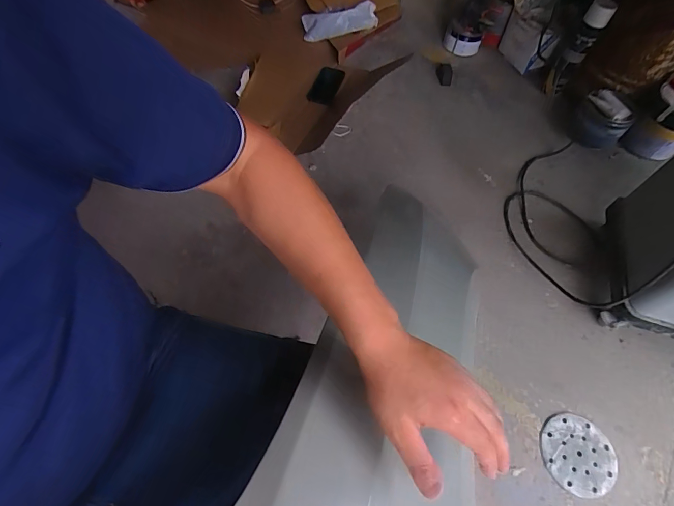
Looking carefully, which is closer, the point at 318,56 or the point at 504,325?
the point at 504,325

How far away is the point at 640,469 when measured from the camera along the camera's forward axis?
0.695 meters

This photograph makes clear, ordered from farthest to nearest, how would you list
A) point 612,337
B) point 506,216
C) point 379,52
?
point 379,52, point 506,216, point 612,337

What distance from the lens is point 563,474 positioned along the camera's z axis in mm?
692

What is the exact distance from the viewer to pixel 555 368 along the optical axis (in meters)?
0.782

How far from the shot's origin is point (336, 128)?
1.019m

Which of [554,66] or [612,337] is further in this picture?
[554,66]

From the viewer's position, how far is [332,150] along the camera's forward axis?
1003 millimetres

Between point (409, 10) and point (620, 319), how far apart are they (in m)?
0.988

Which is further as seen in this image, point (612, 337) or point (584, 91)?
point (584, 91)

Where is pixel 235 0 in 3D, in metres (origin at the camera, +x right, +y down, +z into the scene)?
(-0.280, -0.696, 1.040)

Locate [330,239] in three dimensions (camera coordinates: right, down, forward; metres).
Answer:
(-0.006, -0.013, 0.338)

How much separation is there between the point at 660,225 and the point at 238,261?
0.887 meters

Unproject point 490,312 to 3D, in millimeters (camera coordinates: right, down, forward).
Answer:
(339, 132, 833)

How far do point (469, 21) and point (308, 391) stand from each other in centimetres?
105.0

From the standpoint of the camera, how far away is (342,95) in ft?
3.451

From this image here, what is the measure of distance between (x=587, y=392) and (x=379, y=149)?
0.722 m

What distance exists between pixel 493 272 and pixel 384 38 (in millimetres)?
725

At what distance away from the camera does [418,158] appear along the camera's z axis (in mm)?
983

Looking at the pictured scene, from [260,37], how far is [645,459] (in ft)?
4.389

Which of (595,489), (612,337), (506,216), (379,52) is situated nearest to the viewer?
(595,489)

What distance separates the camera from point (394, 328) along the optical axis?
1.080ft

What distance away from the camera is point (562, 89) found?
1032mm
